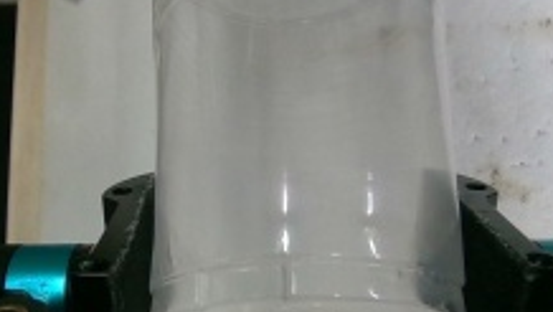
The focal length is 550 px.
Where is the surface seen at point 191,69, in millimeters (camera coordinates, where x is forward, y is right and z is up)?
(88, -14, 14)

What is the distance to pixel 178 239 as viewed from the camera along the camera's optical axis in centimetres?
8.3

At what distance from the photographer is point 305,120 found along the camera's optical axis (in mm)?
82

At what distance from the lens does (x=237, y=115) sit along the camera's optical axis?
0.273 ft

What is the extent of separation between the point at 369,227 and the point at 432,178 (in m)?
0.014

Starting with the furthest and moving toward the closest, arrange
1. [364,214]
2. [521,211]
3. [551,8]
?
[551,8] → [521,211] → [364,214]

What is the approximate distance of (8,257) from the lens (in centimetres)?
7.6

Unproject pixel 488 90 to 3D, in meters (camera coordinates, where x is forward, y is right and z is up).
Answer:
(0.233, 0.086, 0.026)

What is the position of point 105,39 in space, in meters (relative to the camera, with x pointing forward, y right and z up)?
(0.228, -0.071, 0.048)

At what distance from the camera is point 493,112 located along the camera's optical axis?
9.03 inches

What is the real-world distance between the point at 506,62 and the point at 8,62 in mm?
306

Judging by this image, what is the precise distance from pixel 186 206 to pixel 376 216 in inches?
1.11

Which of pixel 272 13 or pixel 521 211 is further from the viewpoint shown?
pixel 521 211

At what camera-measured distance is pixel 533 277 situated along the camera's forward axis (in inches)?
2.88

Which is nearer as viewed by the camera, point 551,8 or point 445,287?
point 445,287

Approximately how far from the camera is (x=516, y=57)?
23.9 cm

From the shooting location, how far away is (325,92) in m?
0.083

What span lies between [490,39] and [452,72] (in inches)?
0.94

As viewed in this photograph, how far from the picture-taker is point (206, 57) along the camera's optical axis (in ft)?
0.286

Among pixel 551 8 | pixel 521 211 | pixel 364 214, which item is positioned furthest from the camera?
pixel 551 8

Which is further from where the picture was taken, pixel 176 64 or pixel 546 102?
pixel 546 102

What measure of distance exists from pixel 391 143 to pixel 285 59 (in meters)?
0.020
